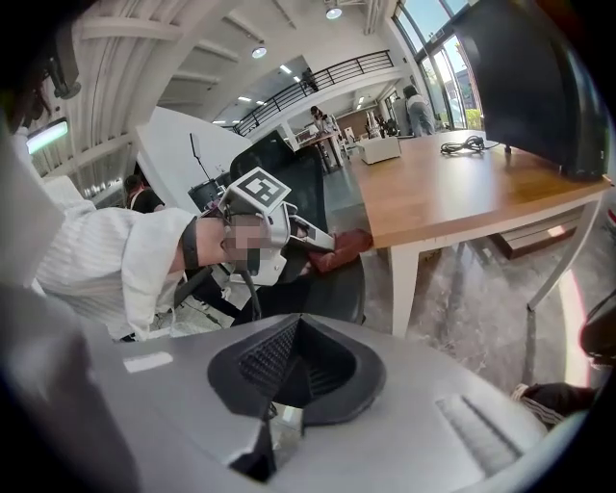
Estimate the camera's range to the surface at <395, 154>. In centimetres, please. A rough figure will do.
~47 centimetres
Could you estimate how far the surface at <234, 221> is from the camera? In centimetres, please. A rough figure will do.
~17 centimetres
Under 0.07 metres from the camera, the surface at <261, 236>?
no
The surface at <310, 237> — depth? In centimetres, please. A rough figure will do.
~22 centimetres
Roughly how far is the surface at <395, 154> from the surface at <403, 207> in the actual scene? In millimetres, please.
~431 millimetres
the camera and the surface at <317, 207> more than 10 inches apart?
yes
